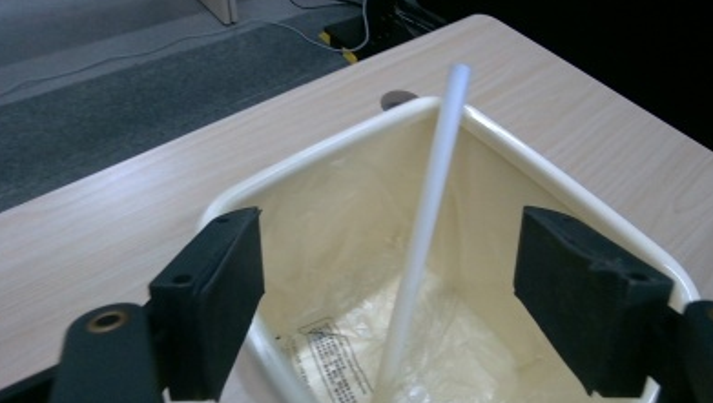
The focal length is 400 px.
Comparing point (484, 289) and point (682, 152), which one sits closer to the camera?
point (484, 289)

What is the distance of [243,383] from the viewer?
254mm

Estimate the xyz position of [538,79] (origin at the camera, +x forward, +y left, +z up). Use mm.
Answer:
(486, -225, 151)

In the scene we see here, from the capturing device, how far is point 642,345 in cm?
6.7

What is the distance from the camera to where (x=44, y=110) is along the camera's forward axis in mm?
1240

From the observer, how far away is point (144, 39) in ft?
4.908

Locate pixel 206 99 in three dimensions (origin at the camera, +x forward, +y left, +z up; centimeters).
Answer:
(134.4, 50.5, 34.5)

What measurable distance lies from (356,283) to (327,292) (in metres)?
0.025

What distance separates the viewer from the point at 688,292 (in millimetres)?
156

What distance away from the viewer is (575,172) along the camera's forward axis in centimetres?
39.9

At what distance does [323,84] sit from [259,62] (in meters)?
1.162

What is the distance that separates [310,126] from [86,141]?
110.2 cm

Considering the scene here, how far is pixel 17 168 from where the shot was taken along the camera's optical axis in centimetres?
110.4

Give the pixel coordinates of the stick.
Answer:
(431,214)

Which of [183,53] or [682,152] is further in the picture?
[183,53]

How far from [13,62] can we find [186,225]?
152.9 centimetres

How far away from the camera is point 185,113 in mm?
1297

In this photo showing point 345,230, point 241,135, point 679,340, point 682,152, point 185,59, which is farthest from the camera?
point 185,59
